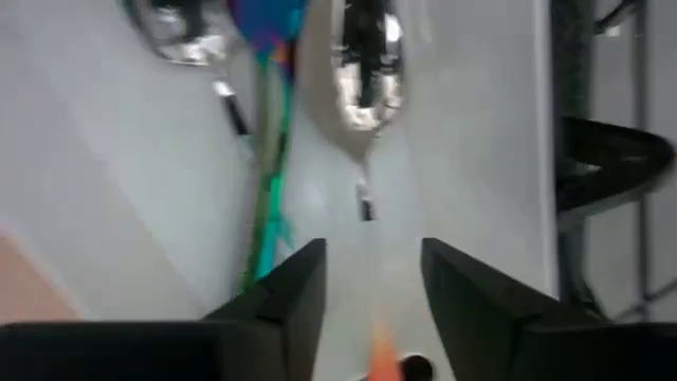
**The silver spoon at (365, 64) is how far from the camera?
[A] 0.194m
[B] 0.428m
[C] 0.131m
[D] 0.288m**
[C] 0.131m

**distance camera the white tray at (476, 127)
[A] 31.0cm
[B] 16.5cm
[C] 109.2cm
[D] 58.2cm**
[B] 16.5cm

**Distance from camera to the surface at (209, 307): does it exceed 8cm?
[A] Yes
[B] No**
[A] Yes

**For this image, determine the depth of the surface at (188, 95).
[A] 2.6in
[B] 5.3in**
[B] 5.3in

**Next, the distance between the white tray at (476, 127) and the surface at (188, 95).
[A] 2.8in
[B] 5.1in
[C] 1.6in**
[B] 5.1in

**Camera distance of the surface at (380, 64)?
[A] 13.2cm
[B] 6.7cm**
[A] 13.2cm

